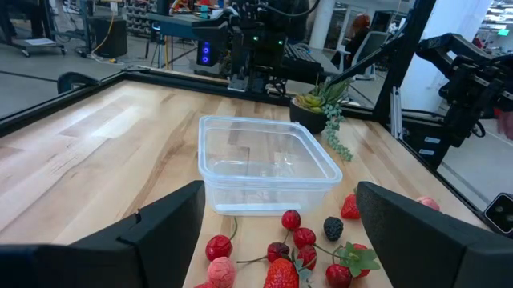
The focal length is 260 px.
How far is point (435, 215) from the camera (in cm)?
7.4
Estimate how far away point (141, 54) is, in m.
3.51
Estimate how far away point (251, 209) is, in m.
0.32
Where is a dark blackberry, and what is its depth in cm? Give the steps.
Position in the image: (333, 225)
Opposite edges: (333, 217), (333, 241)
Size in the image = 241 − 217 = 24 px
Physical size ≈ 2.7 cm
Depth = focal length × physical size / size in the image = 260 × 2.7 / 24 = 29.2 cm
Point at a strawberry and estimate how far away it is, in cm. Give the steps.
Position in the image: (349, 212)
Opposite edges: (350, 195), (350, 218)
Size in the image = 218 − 195 = 23 px
Physical size ≈ 3.1 cm
Depth = focal length × physical size / size in the image = 260 × 3.1 / 23 = 35.0 cm
